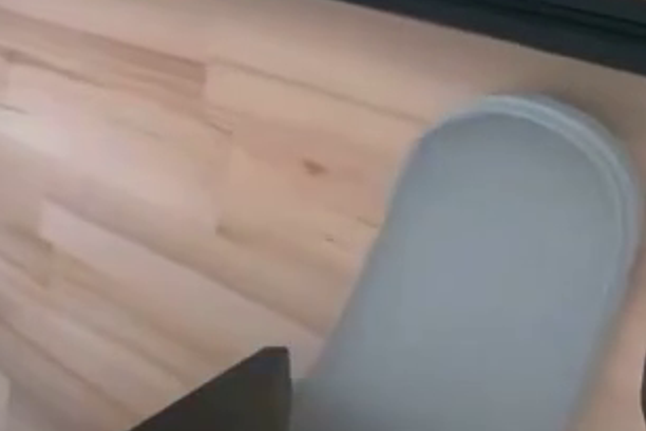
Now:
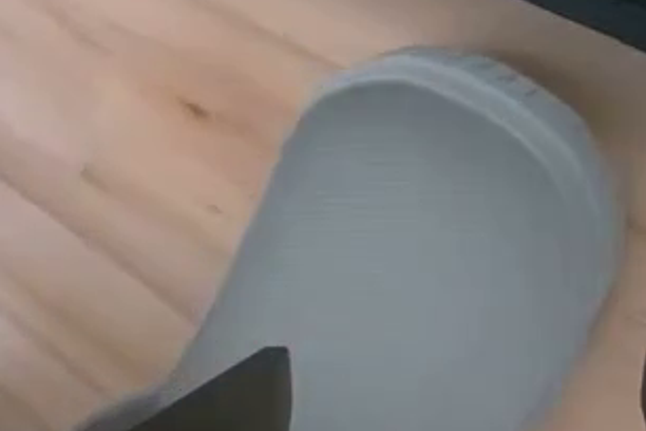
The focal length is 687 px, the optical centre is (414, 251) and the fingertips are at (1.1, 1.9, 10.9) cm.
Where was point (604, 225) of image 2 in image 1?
[634, 202]
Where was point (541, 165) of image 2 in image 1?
[590, 164]
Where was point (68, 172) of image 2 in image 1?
[206, 232]
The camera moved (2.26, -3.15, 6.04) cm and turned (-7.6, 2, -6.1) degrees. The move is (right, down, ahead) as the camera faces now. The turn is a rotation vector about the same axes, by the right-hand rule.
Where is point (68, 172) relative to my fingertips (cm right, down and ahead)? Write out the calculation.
Same point in image 1: (206, 232)
Lens distortion: small
With the camera's turn undone = (206, 232) rotated by (7.6, -2, 6.1) degrees = (184, 115)
Shift in x = 184 − 68 = 116 px
Pixels from centre = 184 − 414 = -230 px
Depth = (focal length × move right − pixels from centre × move ahead) ÷ shift = (687 × 2.26 − (-230) × 6.04) ÷ 116 = (1552.62 − (-1389.2)) ÷ 116 = 2941.82 ÷ 116 = 25.4 cm
Right of the camera = (x − centre x) × depth ÷ focal length = (68 − 414) × 25.4 ÷ 687 = -12.8 cm
Down from the camera = (y − centre y) × depth ÷ focal length = (172 − 251) × 25.4 ÷ 687 = -2.9 cm
From the fingertips = (right, down, depth) − fingertips = (-12.8, -2.9, 25.4) − (1.1, 1.9, 10.9) = (-13.9, -4.8, 14.5) cm
Between the fingers? no
